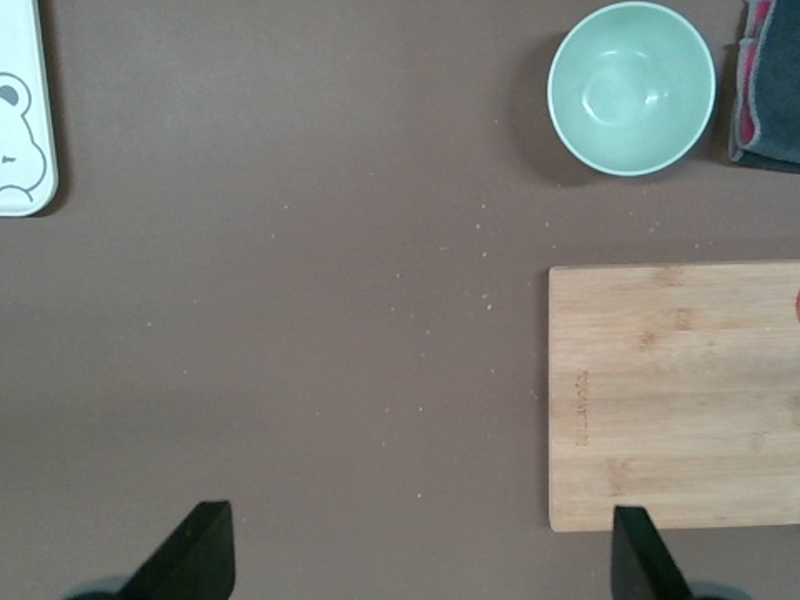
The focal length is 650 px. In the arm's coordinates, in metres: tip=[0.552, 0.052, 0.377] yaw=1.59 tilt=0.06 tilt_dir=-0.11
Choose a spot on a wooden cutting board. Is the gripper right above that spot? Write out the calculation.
Wooden cutting board: at (687, 366)
Spot straight below the gripper: (457, 279)
Gap right in the image ≈ 0.191 m
Gap up in the image ≈ -0.075 m
Image right, in the arm's axes = (cos(yaw), sin(yaw)) = (cos(1.59), sin(1.59)) = (-0.019, 1.000)
Image up, in the arm's axes = (-sin(yaw), cos(yaw)) = (-1.000, -0.019)
Move = gap right × image right + gap up × image up = 0.191 × (-0.019, 1.000) + (-0.075) × (-1.000, -0.019) = (0.071, 0.192) m
Goal = tip + move = (0.552, 0.052) + (0.071, 0.192) = (0.623, 0.244) m
Distance to move = √(0.071² + 0.192²) = 0.205 m
Lined up (within 0.02 m)? 0.205 ≥ 0.02, so no
